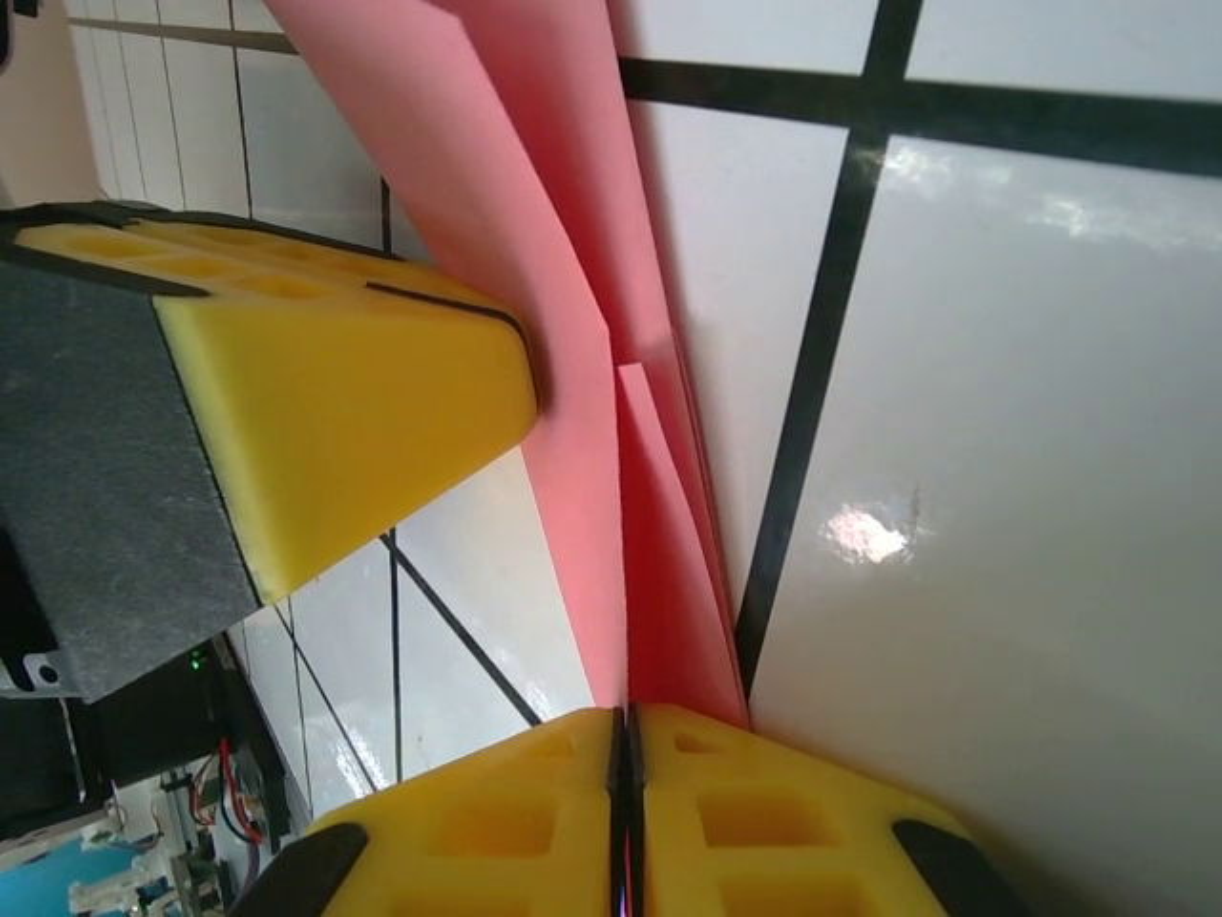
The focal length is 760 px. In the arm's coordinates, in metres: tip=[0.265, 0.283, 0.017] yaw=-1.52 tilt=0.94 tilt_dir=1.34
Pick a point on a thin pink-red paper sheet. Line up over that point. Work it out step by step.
Thin pink-red paper sheet: pixel (485, 106)
Going straight down, the gripper lands at: (675, 722)
Gap right in the image: about -0.022 m
Gap up in the image: about 0.076 m
Image right, in the arm's axes = (cos(yaw), sin(yaw)) = (cos(-1.52), sin(-1.52)) = (0.051, -0.999)
Image up, in the arm's axes = (-sin(yaw), cos(yaw)) = (0.999, 0.051)
Move = gap right * image right + gap up * image up = -0.022 * (0.051, -0.999) + 0.076 * (0.999, 0.051) = (0.075, 0.026) m
Goal = tip + move = (0.265, 0.283) + (0.075, 0.026) = (0.340, 0.309) m
Distance to move = sqrt(0.075^2 + 0.026^2) = 0.079 m
Lined up already (within 0.02 m)? 0.079 >= 0.02, so no
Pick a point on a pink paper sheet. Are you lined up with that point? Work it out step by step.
Pink paper sheet: pixel (396, 62)
Going straight down, the gripper lands at: (675, 722)
Gap right in the image: about -0.043 m
Gap up in the image: about 0.085 m
Image right, in the arm's axes = (cos(yaw), sin(yaw)) = (cos(-1.52), sin(-1.52)) = (0.051, -0.999)
Image up, in the arm's axes = (-sin(yaw), cos(yaw)) = (0.999, 0.051)
Move = gap right * image right + gap up * image up = -0.043 * (0.051, -0.999) + 0.085 * (0.999, 0.051) = (0.083, 0.047) m
Goal = tip + move = (0.265, 0.283) + (0.083, 0.047) = (0.348, 0.330) m
Distance to move = sqrt(0.083^2 + 0.047^2) = 0.095 m
Lined up (within 0.02 m)? 0.095 >= 0.02, so no
